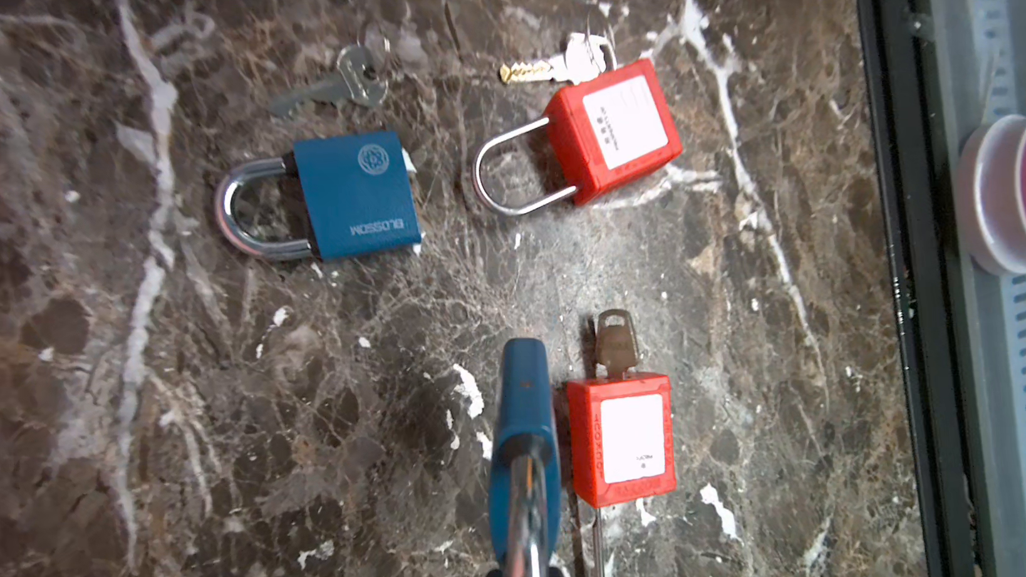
If the arm picks up the silver key located at (578, 66) and sets it down on the blue padlock located at (352, 172), is its sideways motion in the image rightward?
Answer: no
From the camera's view, is it untrue that the blue padlock located at (352, 172) is not to the right of the red padlock located at (607, 118)?
Answer: no
Measuring distance in pixels from the image's bottom edge, which of the blue padlock located at (352, 172) or the silver key located at (578, 66) is farther?
Answer: the silver key
